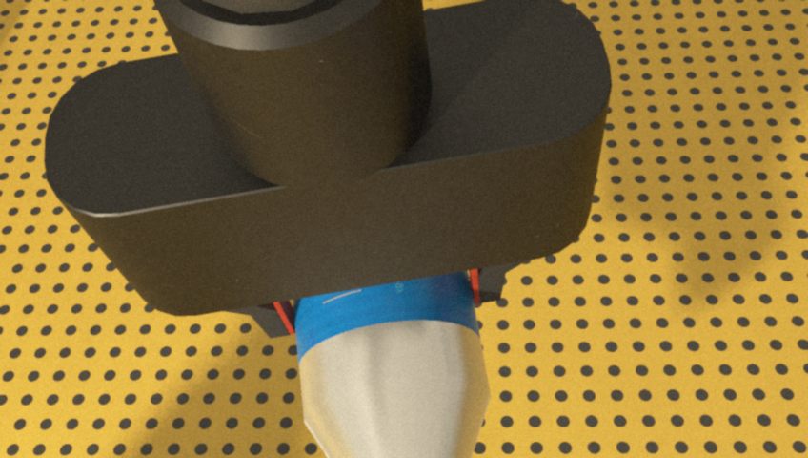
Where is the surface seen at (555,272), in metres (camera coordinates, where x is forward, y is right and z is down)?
(0.506, 0.080, 0.023)

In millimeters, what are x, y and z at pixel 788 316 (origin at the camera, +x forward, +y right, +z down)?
(482, 192, 44)

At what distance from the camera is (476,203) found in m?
0.242

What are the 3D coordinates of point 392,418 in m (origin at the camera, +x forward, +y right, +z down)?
(0.303, -0.004, 0.060)

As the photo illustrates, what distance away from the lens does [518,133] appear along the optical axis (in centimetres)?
22.3

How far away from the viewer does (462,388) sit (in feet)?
1.023

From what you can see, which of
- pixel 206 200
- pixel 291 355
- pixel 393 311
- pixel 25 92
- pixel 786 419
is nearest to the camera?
pixel 206 200

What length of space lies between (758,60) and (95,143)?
0.465 meters

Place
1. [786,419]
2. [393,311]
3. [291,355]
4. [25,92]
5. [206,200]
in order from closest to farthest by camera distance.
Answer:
[206,200] → [393,311] → [786,419] → [291,355] → [25,92]

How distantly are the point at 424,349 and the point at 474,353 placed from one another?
2.3 cm

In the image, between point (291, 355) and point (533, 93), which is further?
point (291, 355)

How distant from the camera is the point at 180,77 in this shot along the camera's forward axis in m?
0.240

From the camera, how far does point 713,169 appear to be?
21.25 inches

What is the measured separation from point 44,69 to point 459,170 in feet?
1.569

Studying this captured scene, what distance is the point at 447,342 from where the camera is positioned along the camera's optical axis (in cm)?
31.5

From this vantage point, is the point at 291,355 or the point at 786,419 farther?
the point at 291,355

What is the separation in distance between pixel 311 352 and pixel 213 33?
0.167m

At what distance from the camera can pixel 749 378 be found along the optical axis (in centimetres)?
46.3

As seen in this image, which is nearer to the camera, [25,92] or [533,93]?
[533,93]

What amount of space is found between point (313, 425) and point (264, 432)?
15.2cm

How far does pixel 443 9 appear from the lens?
24.2 cm

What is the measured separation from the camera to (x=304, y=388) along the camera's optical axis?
32.5cm
